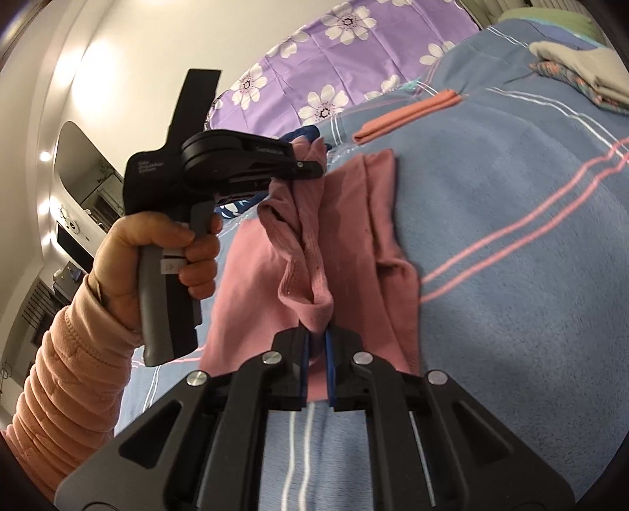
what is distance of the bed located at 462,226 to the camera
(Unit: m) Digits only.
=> 0.144
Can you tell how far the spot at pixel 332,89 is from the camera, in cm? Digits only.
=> 86.2
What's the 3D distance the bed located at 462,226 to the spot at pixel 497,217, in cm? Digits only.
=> 2.7
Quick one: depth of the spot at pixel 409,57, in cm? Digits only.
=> 69.6
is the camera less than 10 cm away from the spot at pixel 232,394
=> yes
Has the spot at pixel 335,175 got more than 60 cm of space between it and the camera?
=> no
